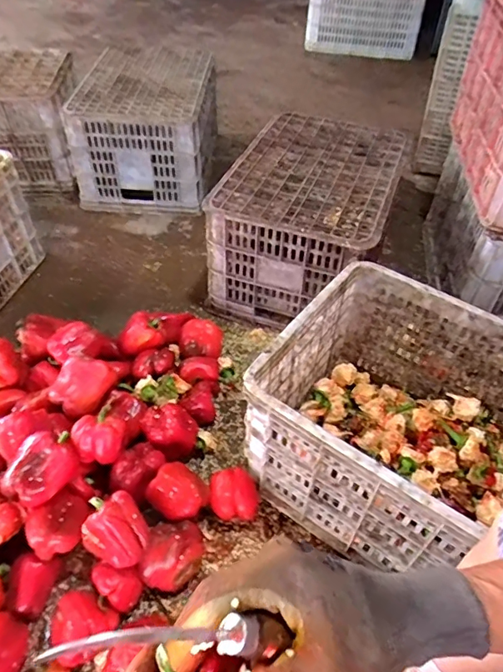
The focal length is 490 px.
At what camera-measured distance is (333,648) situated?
0.795 feet

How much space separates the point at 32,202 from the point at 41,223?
130 millimetres

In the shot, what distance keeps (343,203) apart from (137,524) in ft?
2.305

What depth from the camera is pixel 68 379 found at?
2.698 feet

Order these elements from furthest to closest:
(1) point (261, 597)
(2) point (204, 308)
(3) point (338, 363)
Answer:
1. (2) point (204, 308)
2. (3) point (338, 363)
3. (1) point (261, 597)

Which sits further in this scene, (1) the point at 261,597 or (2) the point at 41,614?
(2) the point at 41,614

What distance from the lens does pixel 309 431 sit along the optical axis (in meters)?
0.607

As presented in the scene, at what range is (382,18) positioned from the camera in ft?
7.362

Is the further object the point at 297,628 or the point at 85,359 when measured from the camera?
the point at 85,359

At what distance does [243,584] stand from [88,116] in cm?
124.6

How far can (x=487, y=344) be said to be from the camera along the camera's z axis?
0.782 metres

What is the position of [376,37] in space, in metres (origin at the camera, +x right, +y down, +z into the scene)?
(0.574, -1.373, 2.279)

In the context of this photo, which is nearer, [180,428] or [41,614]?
[41,614]

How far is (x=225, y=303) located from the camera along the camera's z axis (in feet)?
3.652

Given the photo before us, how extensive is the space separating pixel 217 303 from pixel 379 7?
1.894 meters

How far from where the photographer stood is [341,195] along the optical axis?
101.0 centimetres

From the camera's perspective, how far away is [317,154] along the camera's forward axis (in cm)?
113.6

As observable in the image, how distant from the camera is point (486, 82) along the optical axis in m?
0.940

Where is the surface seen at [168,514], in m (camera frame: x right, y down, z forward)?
(-0.124, 0.267, 0.738)

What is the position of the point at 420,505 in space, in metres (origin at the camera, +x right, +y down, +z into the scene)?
(0.189, 0.189, 0.551)

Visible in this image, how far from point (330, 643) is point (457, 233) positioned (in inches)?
39.43

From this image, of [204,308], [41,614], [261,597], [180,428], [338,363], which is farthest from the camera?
[204,308]

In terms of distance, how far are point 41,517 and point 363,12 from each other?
2445 millimetres
